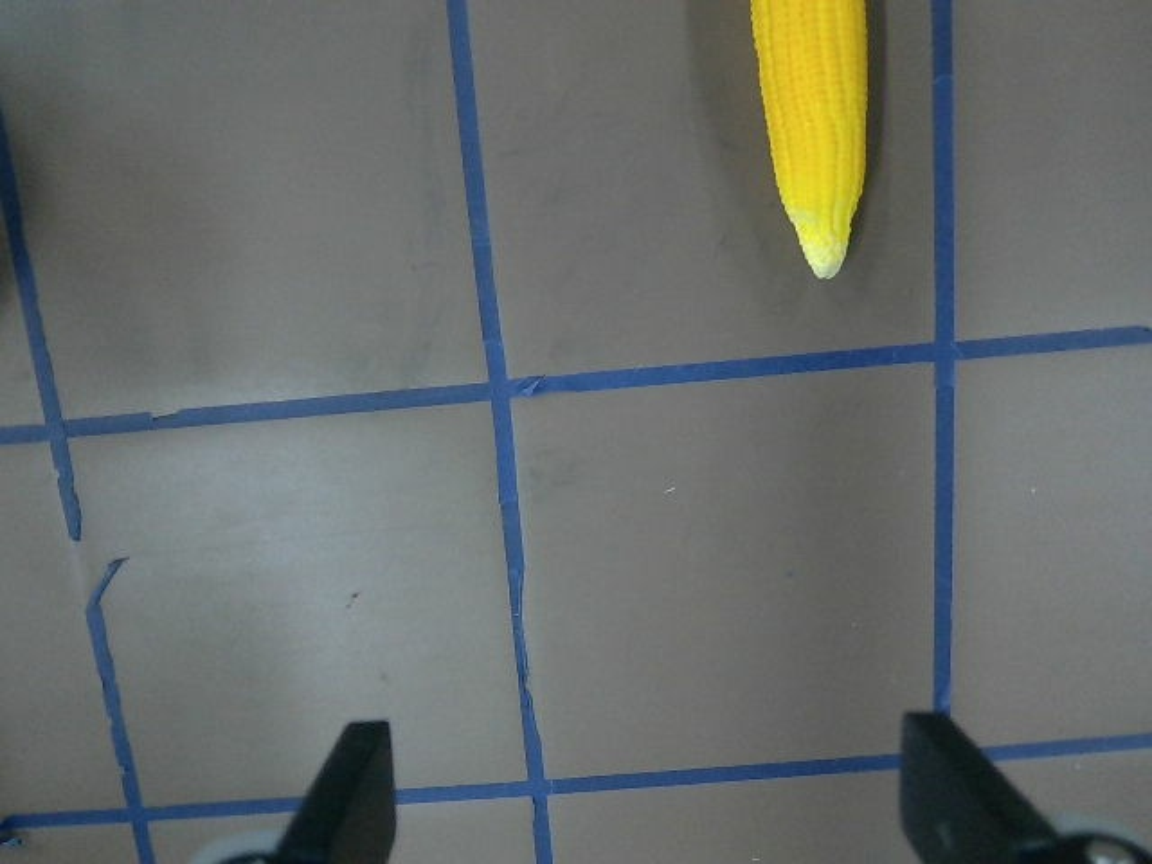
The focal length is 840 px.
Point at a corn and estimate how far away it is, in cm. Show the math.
Location: (816, 108)
Edge pixels: (769, 139), (866, 139)
Size in pixels = 866 - 769 = 97 px
Actual size ≈ 4.4 cm
Depth = focal length · actual size / size in pixels = 840 · 4.4 / 97 = 38.1 cm
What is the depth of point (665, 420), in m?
0.45
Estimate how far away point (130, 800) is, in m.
0.50
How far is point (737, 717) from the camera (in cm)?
48.6
